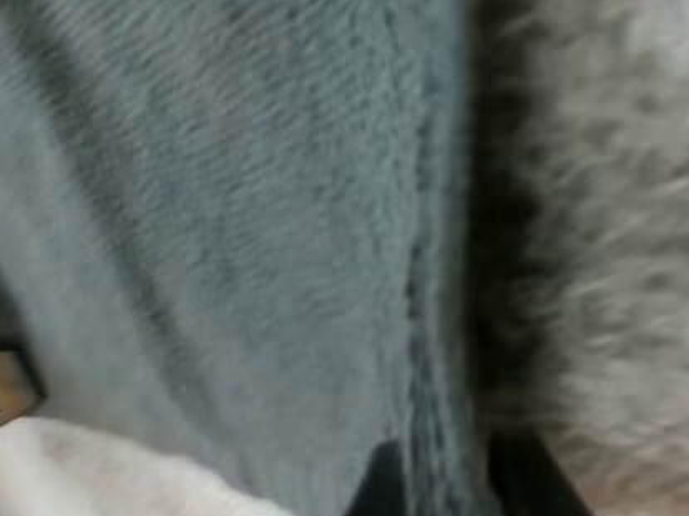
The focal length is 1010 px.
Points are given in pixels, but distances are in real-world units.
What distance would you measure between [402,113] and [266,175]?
0.132ft

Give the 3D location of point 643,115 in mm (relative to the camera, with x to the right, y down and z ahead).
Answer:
(31, -15, 102)

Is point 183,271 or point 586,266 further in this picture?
point 183,271

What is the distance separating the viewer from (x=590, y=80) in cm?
10.4

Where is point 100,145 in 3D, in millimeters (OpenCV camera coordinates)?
(-49, -23, 209)

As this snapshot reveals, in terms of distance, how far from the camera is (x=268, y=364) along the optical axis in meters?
0.19

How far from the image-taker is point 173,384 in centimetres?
23.8

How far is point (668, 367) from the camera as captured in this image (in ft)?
0.37

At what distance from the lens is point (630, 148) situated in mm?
104

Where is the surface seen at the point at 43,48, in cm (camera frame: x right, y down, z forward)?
(-6.1, -4.3, 21.2)

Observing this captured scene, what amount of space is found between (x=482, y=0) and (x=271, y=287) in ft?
0.26

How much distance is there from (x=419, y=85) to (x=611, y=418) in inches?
1.84

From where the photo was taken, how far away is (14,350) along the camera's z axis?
0.33 metres

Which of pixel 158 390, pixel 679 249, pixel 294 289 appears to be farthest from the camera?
pixel 158 390

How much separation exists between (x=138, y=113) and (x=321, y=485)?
7.9cm

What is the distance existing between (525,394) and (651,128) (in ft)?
0.14

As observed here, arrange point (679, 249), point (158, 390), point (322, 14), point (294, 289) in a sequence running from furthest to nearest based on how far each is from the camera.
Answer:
point (158, 390) → point (294, 289) → point (322, 14) → point (679, 249)

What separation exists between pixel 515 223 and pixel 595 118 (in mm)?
20

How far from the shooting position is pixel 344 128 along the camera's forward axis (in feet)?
0.46

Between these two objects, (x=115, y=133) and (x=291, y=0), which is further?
(x=115, y=133)

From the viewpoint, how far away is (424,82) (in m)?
0.12

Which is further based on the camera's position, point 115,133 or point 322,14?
point 115,133

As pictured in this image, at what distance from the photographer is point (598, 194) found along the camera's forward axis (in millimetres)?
109
